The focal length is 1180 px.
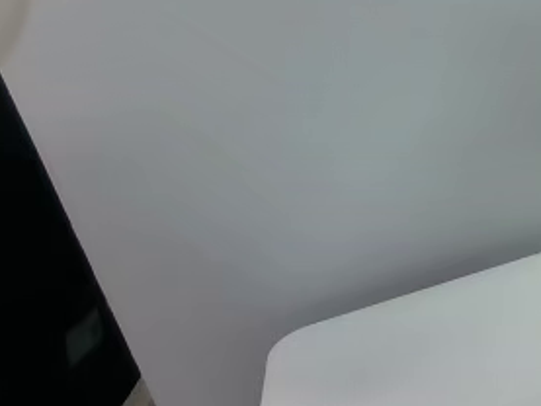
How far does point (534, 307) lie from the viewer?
2.463 ft

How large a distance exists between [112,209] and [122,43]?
0.13 meters

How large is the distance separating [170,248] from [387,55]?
215 mm

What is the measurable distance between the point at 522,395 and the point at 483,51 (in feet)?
0.78

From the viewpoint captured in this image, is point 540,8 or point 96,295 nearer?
point 540,8

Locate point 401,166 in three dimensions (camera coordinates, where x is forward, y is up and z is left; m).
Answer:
(0.825, 0.025, -0.091)

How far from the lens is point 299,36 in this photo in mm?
790

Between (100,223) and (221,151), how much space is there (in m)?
0.11

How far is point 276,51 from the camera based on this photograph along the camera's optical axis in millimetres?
797

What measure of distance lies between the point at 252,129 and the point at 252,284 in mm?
122

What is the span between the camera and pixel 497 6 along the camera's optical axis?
766 millimetres

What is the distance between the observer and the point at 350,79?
800 mm

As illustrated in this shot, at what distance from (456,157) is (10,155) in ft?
1.19

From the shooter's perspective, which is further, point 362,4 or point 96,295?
point 96,295

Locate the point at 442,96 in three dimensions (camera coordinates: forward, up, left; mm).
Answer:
(799, 72, -116)

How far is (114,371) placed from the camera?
107.4 centimetres

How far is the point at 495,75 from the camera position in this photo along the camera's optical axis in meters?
0.79

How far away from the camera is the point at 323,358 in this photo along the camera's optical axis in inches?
31.59

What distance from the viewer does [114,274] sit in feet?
2.92

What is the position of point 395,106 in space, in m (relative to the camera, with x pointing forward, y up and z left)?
(0.806, 0.066, -0.085)

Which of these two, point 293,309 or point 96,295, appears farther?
point 96,295
